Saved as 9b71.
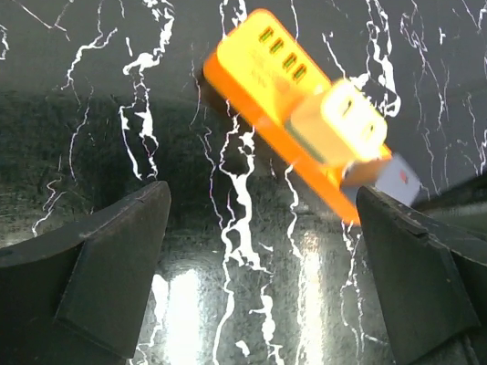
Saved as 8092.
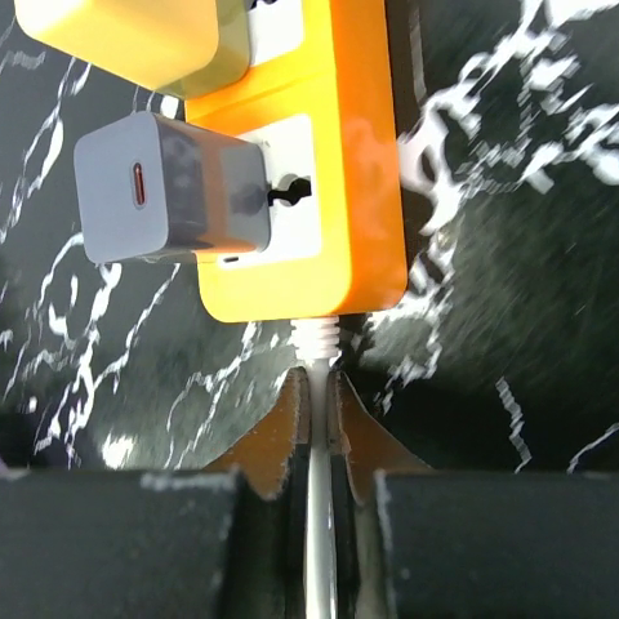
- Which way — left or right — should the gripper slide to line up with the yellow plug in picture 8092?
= left
